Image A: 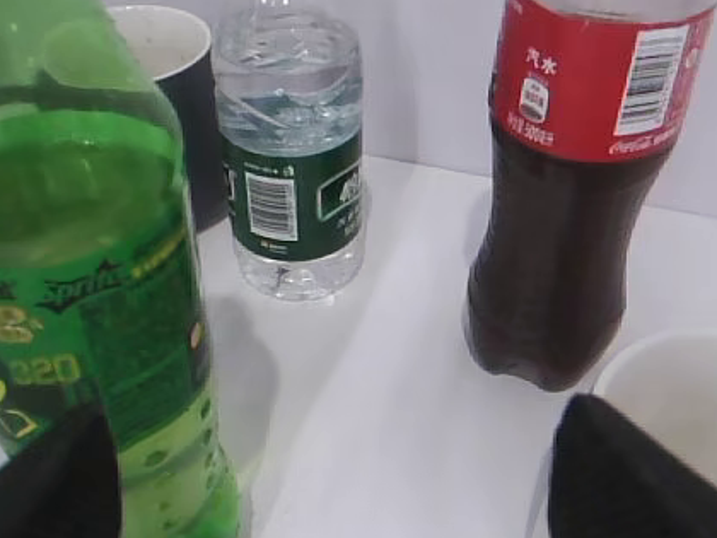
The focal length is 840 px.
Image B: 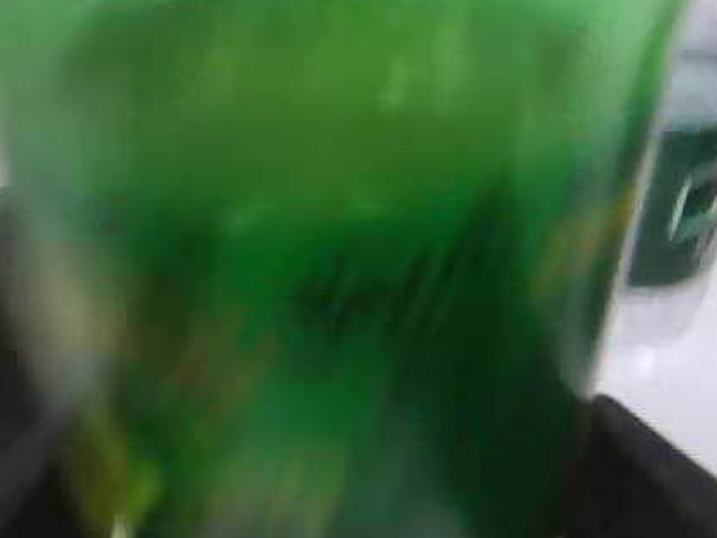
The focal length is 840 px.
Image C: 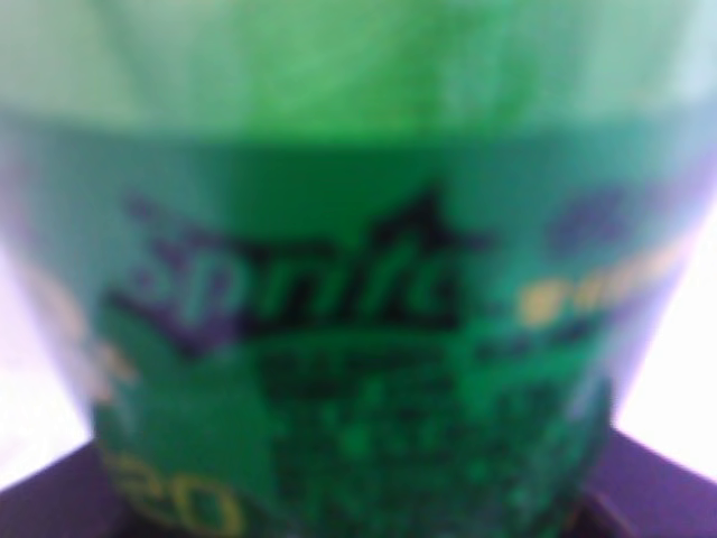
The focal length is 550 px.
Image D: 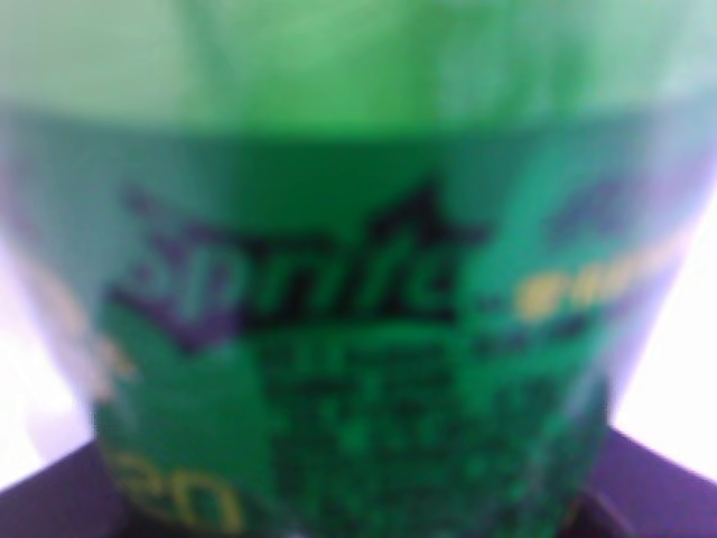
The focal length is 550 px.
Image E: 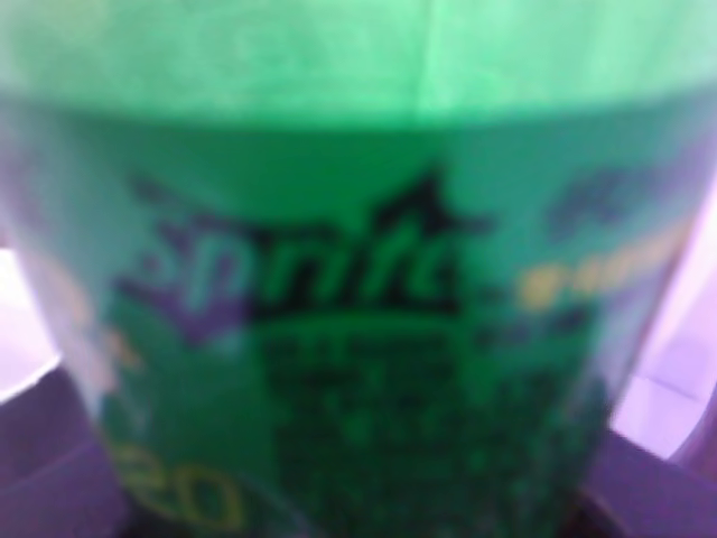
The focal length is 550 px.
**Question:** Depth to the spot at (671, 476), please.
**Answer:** 6.6 centimeters

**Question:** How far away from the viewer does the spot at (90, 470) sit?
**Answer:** 6.8 centimeters

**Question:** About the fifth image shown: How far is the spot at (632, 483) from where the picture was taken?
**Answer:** 6.4 centimeters

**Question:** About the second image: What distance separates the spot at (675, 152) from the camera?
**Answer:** 18.3 centimeters

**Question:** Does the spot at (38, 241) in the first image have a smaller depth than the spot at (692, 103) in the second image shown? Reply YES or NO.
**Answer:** YES

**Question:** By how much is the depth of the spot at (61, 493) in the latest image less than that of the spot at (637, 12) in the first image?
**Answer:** 15.9 centimeters

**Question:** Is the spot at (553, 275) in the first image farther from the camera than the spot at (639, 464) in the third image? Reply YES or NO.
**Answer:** YES

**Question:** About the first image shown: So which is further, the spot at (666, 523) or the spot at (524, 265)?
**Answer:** The spot at (524, 265)

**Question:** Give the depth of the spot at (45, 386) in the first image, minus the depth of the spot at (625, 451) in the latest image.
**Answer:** 9.8 centimeters

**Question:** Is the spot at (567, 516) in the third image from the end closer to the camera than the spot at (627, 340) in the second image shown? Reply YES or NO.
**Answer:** YES

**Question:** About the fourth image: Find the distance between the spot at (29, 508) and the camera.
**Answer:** 5.9 centimeters

